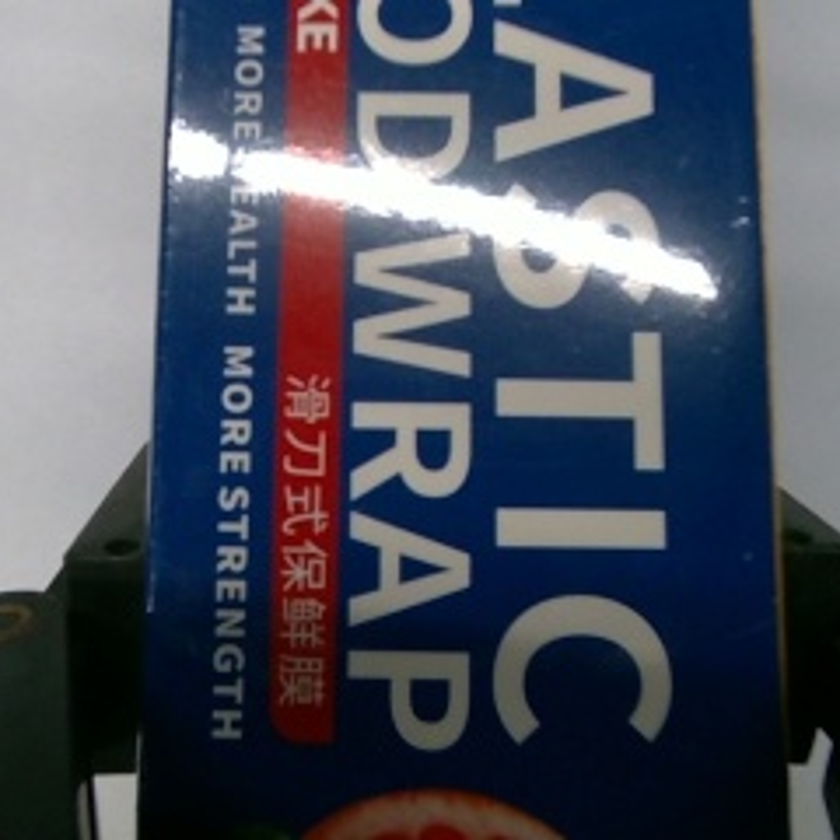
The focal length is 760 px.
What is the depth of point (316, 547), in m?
0.07
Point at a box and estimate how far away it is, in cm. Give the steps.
Position in the image: (460, 617)
Edge pixels: (155, 420), (768, 420)
Apparent size = 768 - 155 = 613 px
True size ≈ 5.6 cm
Distance from the camera = focal length · true size / apparent size = 760 · 5.6 / 613 = 6.9 cm
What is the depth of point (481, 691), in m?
0.07
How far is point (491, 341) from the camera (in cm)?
7.0
